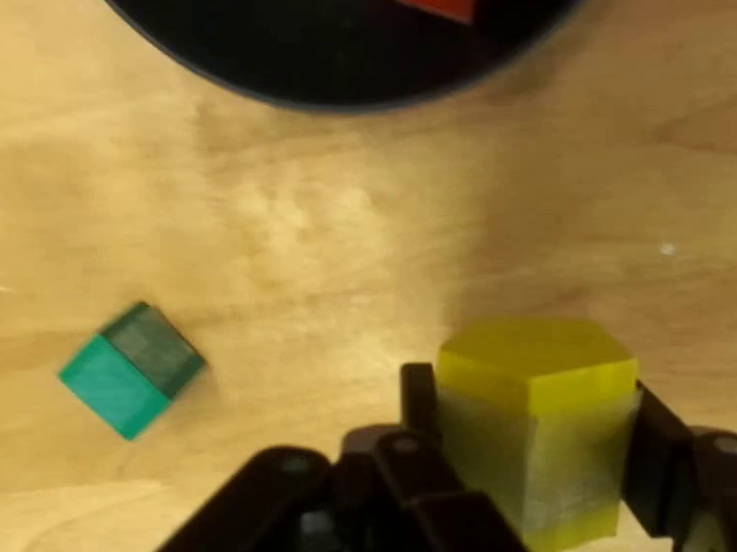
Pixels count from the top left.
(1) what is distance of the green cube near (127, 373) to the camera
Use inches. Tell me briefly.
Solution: The green cube near (127, 373) has a depth from the camera of 10.4 inches.
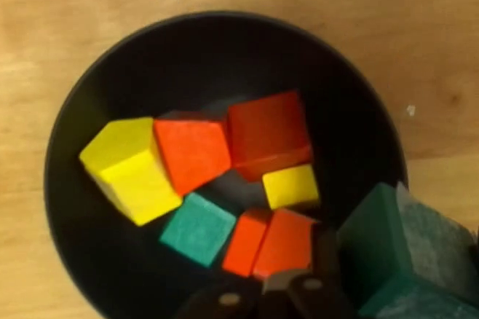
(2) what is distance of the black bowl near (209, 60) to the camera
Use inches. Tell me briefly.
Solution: The black bowl near (209, 60) has a depth from the camera of 10.8 inches.
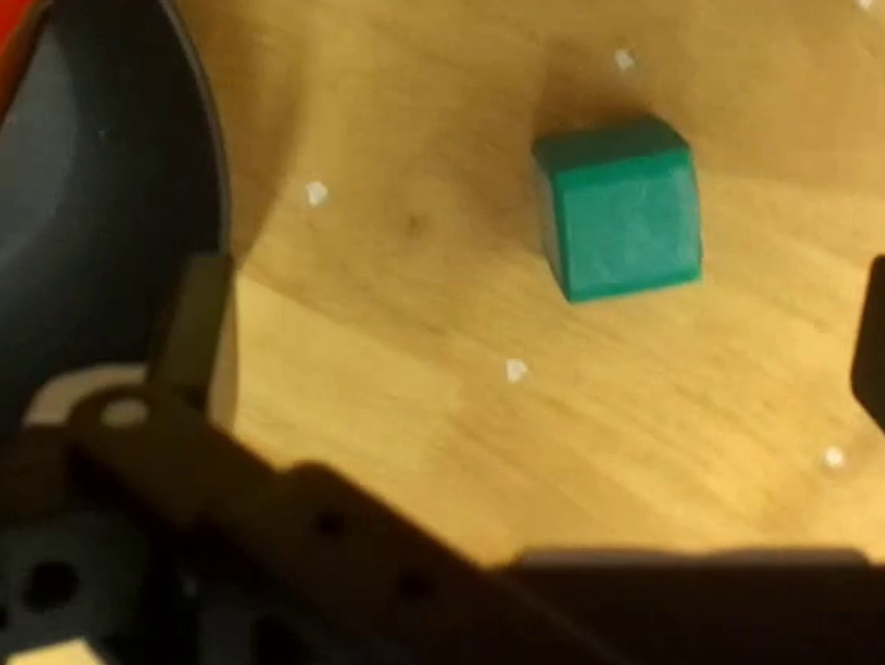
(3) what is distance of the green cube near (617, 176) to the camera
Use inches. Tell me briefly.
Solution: The green cube near (617, 176) has a depth from the camera of 10.3 inches.
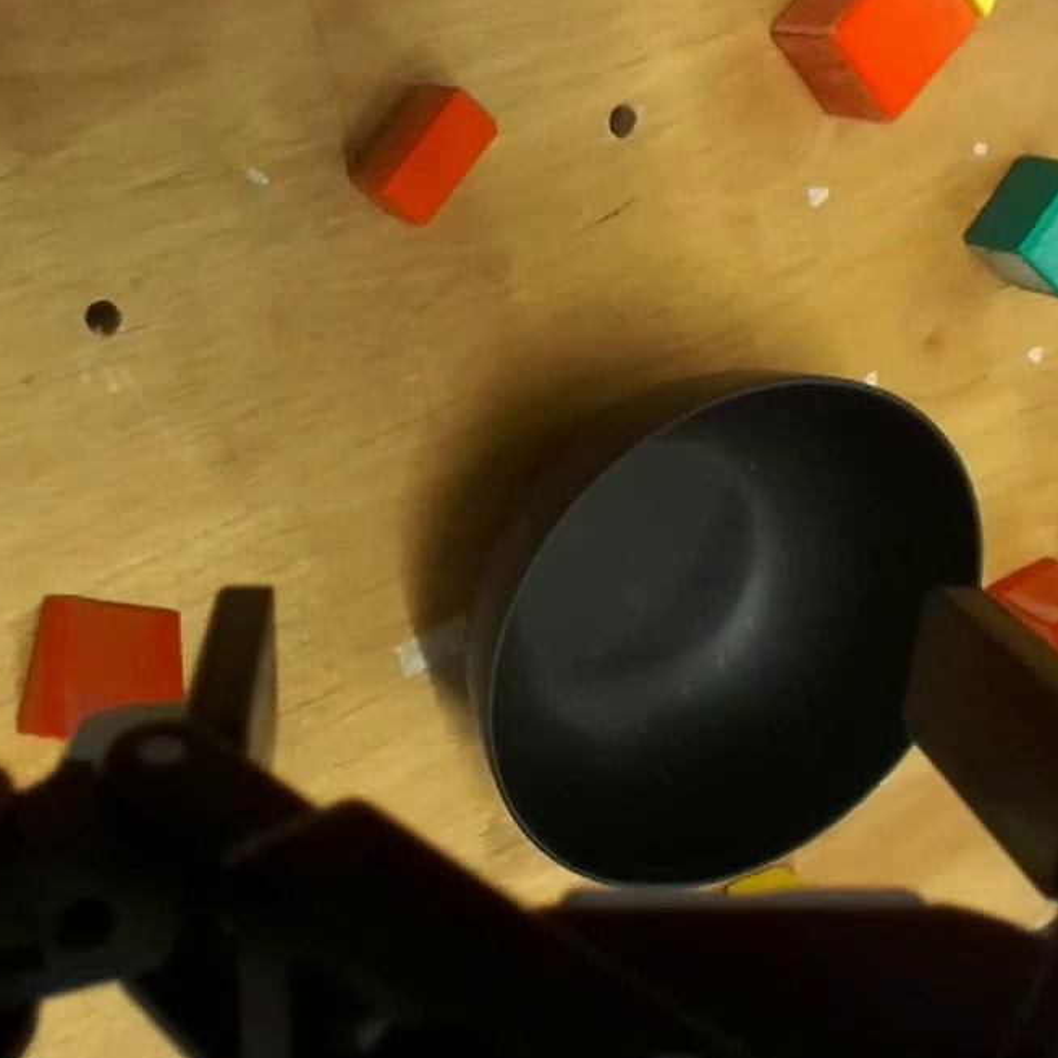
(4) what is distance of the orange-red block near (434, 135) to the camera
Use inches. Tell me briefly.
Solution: The orange-red block near (434, 135) has a depth from the camera of 11.7 inches.
